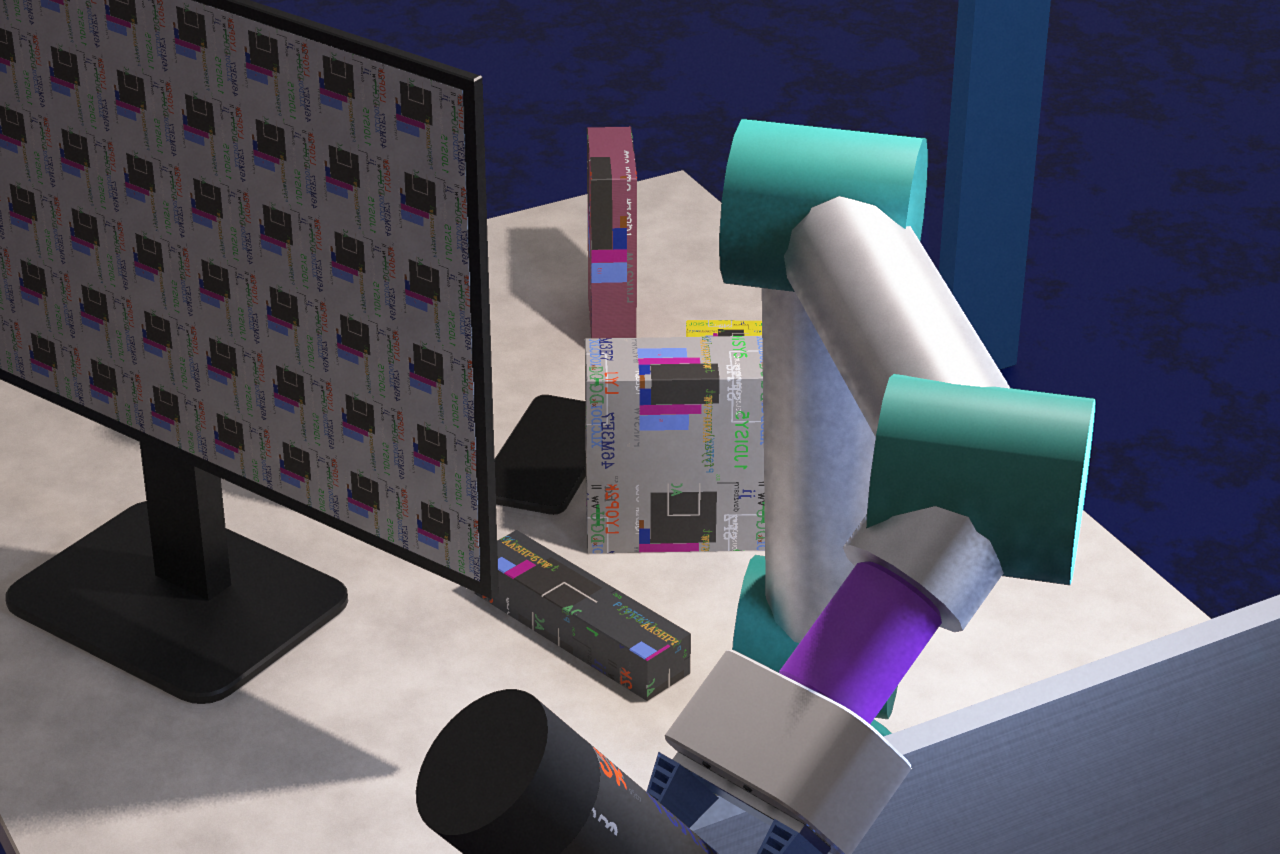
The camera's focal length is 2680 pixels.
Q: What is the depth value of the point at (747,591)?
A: 1.74 metres.
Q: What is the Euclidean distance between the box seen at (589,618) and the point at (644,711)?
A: 0.08 metres.
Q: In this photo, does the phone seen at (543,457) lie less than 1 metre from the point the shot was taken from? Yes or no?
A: No.
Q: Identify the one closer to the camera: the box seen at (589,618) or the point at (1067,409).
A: The point at (1067,409).
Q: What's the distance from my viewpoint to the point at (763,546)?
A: 2.08 metres.
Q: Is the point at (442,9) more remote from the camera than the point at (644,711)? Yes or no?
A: Yes.
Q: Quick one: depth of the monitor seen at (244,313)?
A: 1.81 metres.
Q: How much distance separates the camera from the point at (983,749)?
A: 1.66 metres.
